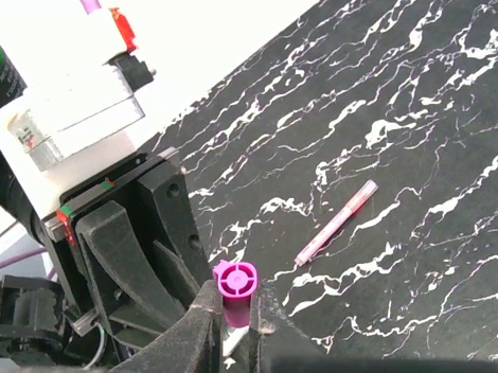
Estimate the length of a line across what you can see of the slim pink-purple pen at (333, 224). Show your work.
Actual size ≈ 12.2 cm
Opposite edges: (296, 265), (374, 182)
Size in pixels = √((374 - 296)² + (265 - 182)²) = 114 px
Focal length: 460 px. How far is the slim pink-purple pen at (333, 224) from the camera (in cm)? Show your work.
Distance = focal length · actual size / size in pixels = 460 · 12.2 / 114 = 49.2 cm
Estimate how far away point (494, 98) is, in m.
0.483
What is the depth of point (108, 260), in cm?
21.3
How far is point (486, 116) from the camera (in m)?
0.478
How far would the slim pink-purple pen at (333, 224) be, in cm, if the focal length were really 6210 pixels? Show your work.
Distance = focal length · actual size / size in pixels = 6210 · 12.2 / 114 = 664.6 cm
